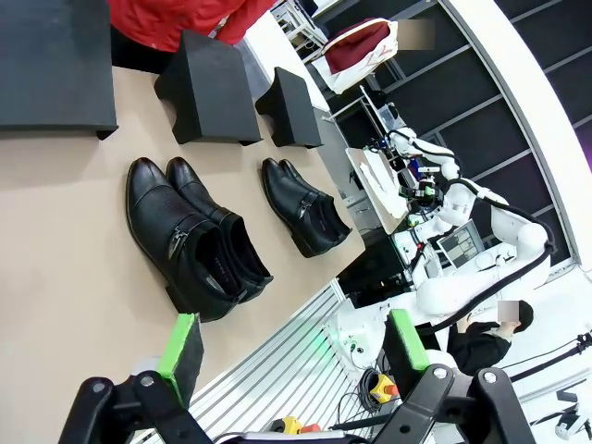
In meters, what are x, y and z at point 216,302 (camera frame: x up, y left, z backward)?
(-0.098, 0.103, -0.426)

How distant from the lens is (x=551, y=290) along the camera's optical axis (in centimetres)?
327.2

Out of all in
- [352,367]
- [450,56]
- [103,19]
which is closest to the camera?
[103,19]

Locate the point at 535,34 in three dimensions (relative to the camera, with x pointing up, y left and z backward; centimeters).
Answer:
(247.8, -308.6, -299.3)

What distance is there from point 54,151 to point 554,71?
4.848 meters

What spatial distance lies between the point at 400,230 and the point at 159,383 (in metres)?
2.263

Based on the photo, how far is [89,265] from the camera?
37.2cm

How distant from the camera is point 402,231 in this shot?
2.196 m

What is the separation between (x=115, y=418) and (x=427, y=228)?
7.480ft

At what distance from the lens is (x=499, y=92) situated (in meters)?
3.617

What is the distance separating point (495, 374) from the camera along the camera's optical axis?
0.090m

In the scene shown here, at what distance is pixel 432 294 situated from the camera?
87.6 cm

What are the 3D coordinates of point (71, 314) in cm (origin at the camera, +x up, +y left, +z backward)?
(-10.2, 26.4, -32.5)

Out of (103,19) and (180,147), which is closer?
(103,19)

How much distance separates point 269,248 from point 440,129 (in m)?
4.229

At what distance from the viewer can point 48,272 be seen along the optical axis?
0.320 metres

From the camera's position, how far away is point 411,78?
4193 mm

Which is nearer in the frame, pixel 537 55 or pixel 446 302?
pixel 446 302

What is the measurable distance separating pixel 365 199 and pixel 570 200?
3210 millimetres

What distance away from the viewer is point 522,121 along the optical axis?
11.361 ft

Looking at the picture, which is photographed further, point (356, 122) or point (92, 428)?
point (356, 122)

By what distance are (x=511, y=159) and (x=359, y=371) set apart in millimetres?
4023

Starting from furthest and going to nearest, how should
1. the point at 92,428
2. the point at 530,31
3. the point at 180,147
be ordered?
the point at 530,31
the point at 180,147
the point at 92,428
